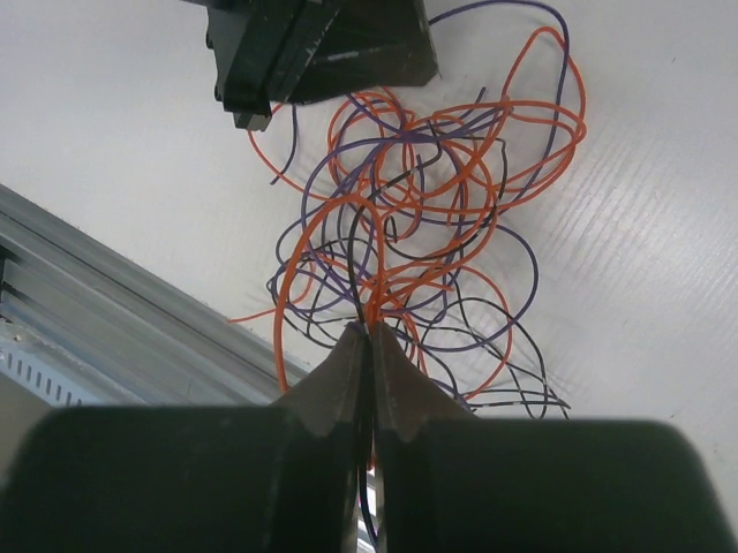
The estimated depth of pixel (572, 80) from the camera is 214 mm.
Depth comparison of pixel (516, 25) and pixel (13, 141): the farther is pixel (13, 141).
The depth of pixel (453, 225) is 245 mm.
